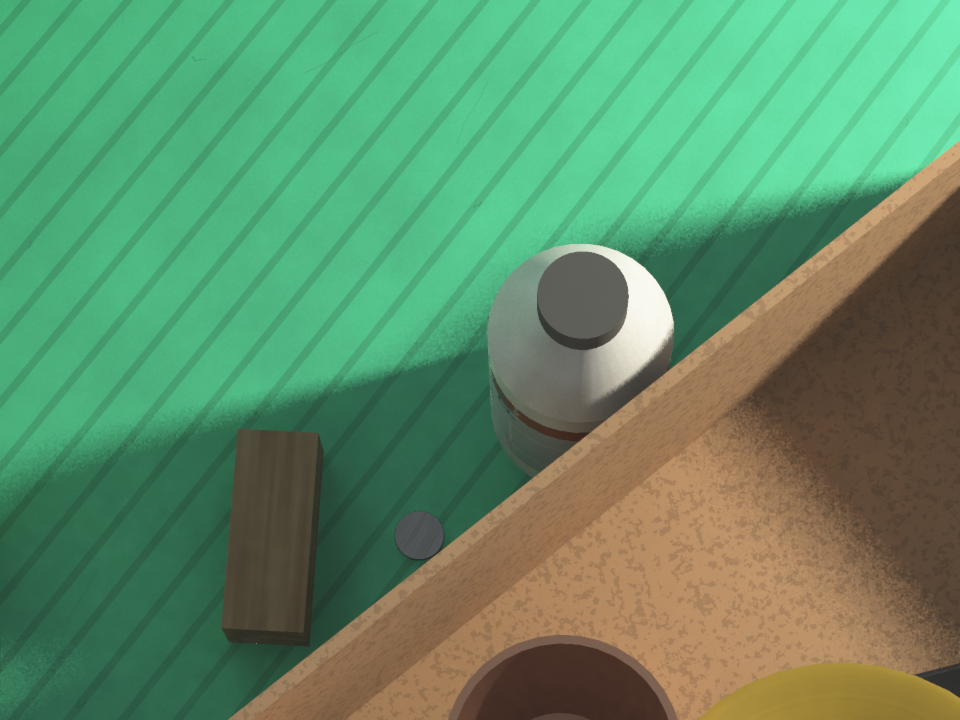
The range from the camera to the coin at (x=419, y=535) is one hundred five centimetres.
The range from the camera to the block at (x=273, y=537) is one hundred two centimetres.
The range from the camera to the bottle at (x=572, y=348) is ninety-three centimetres.
